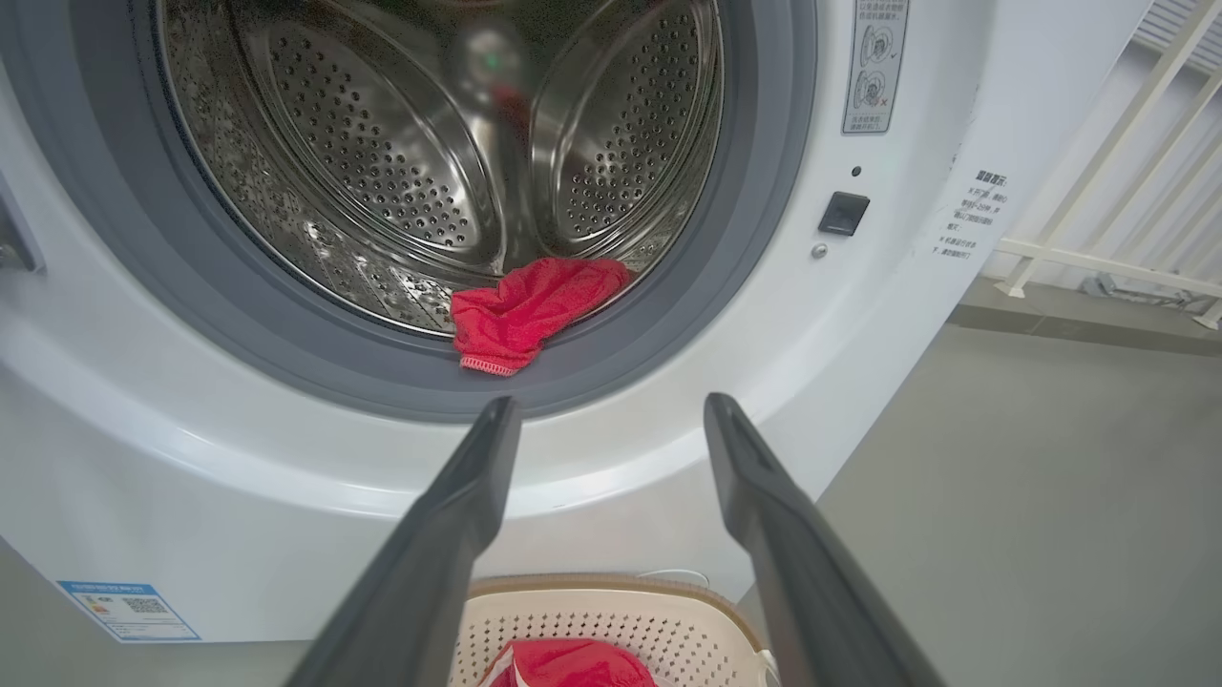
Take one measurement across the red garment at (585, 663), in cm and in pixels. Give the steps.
Real span ≈ 13.5 cm
Opposite edges: (493, 663), (640, 663)
Span in pixels = 640 - 493 = 147 px
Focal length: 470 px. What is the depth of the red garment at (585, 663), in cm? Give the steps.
Depth = focal length · real span / span in pixels = 470 · 13.5 / 147 = 43.2 cm
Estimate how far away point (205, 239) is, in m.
0.231
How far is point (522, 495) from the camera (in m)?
0.341
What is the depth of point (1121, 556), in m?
0.677
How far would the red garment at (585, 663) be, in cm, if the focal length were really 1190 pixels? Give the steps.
Depth = focal length · real span / span in pixels = 1190 · 13.5 / 147 = 109.3 cm
